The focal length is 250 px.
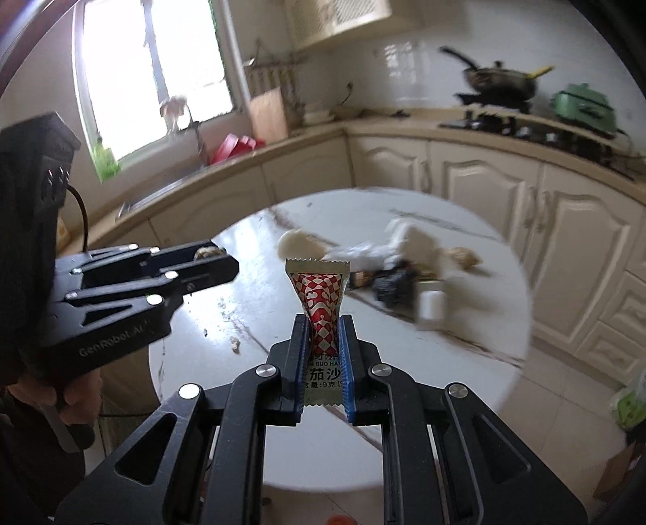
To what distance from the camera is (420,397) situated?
6.2 cm

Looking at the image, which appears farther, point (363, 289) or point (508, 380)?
point (363, 289)

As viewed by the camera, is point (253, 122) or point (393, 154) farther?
point (253, 122)

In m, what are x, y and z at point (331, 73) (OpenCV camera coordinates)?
(0.075, -1.297, 1.383)

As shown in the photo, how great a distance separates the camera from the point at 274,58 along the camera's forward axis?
3.726 ft

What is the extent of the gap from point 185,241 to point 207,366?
619mm

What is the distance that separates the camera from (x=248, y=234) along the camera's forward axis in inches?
19.15

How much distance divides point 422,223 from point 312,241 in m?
0.187

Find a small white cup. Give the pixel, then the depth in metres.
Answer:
(431,305), 0.220 metres

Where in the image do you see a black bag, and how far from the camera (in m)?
[392,287], 0.251 m

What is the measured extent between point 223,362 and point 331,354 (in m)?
0.193

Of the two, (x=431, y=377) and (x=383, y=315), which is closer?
(x=431, y=377)

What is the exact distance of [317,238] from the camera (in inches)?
16.60

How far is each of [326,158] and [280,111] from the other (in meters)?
0.292

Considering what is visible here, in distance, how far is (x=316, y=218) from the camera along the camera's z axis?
0.481 meters

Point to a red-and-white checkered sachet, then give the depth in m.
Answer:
(321, 307), 0.125 m

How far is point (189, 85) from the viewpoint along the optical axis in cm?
105.5

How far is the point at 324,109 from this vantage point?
4.466ft

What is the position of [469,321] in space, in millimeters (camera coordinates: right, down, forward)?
(153, 63, 220)

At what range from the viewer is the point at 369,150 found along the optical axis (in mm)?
962
